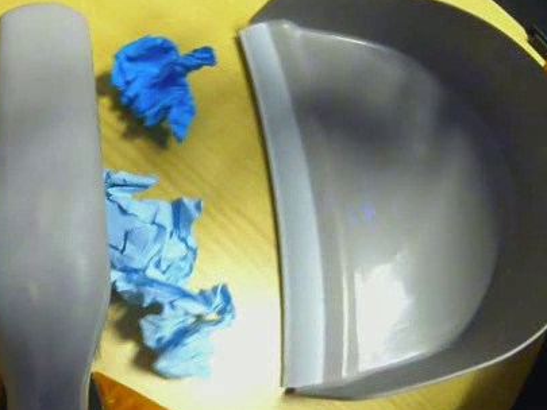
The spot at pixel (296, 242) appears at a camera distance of 20.8 centimetres.
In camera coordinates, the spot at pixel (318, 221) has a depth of 21.9 centimetres.
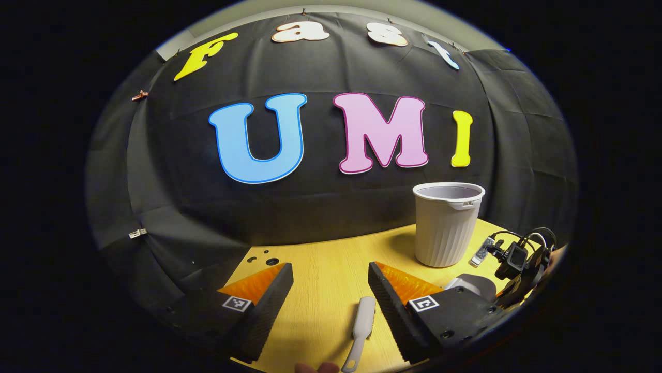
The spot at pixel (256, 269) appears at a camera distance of 47.8 centimetres.
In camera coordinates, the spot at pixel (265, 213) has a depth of 54.2 centimetres.
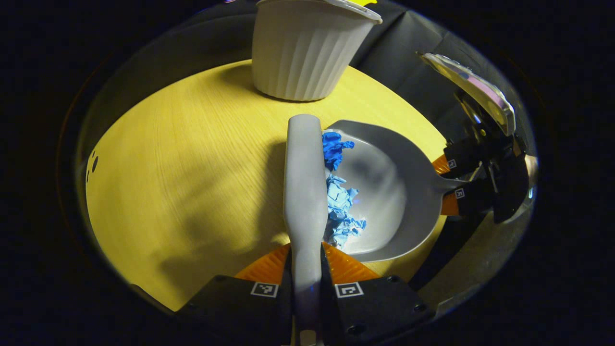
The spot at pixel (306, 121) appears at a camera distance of 15.5 centimetres.
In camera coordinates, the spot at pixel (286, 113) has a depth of 25.8 centimetres.
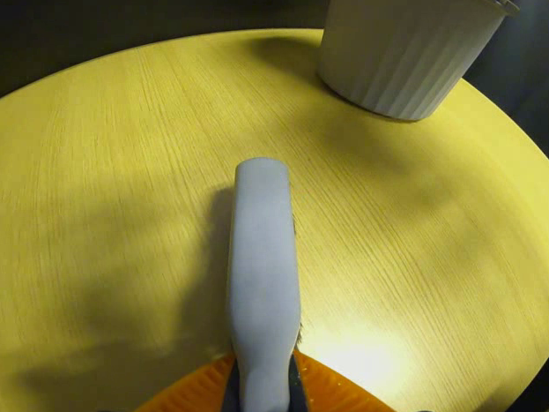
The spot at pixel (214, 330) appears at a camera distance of 15.9 centimetres.
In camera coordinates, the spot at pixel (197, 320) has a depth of 16.1 centimetres.
